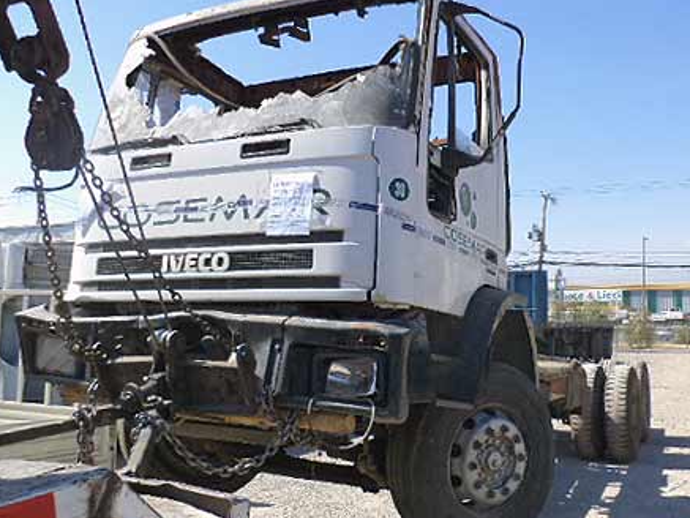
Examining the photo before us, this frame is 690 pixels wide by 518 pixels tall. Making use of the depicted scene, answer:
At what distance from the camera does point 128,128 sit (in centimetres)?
477

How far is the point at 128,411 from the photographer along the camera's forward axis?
11.8 feet

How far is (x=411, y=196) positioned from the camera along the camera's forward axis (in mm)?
3863

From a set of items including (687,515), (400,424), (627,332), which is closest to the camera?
(400,424)

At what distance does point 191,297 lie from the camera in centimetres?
400

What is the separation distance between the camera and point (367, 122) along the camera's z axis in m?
3.93

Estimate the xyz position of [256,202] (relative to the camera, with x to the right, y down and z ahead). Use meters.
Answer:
(-0.43, -0.28, 3.87)

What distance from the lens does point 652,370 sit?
81.9ft

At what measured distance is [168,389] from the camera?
3.63m

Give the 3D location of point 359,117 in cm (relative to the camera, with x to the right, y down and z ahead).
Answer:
(7, -72, 397)

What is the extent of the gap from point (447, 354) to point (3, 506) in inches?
101

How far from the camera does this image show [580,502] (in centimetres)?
652

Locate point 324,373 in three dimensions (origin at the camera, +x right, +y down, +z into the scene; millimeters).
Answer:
(-89, 506, 3449)

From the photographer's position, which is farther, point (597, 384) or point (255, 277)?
point (597, 384)

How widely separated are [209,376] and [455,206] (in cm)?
172

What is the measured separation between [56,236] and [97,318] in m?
9.11

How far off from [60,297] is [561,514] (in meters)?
4.34

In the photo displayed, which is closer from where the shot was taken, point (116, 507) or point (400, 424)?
point (116, 507)

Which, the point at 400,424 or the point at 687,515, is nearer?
the point at 400,424

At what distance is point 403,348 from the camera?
10.9 ft

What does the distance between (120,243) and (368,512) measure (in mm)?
3163

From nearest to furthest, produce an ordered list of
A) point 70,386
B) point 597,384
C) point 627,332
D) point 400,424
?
point 400,424, point 70,386, point 597,384, point 627,332

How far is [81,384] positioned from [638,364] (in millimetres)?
7551
